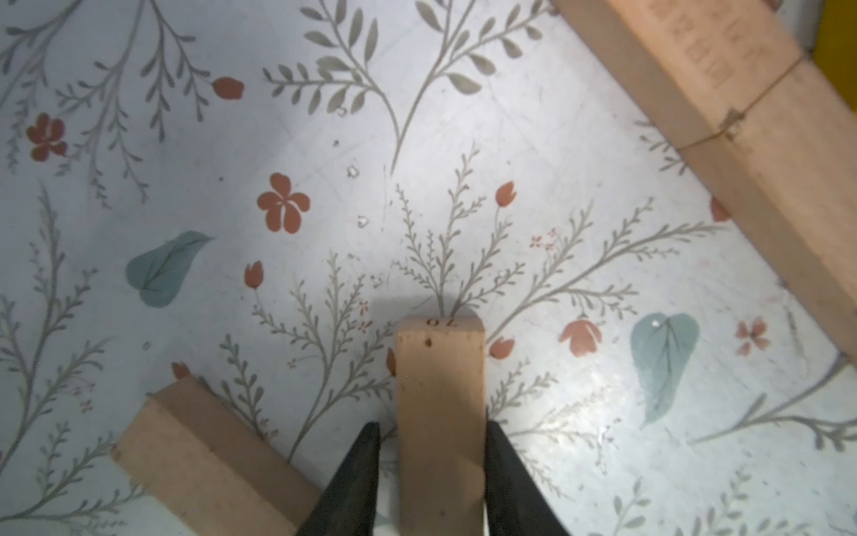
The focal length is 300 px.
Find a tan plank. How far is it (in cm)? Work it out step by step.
Position in the image: (438, 345)
Edges: (398, 427), (485, 426)
Size in pixels = sqrt((485 - 398)^2 + (427 - 426)^2) = 87 px
Physical size ≈ 2.3 cm
Depth = focal length * physical size / size in pixels = 300 * 2.3 / 87 = 7.9 cm
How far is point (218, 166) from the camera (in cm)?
9.3
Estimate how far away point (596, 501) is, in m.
0.096
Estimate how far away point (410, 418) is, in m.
0.080
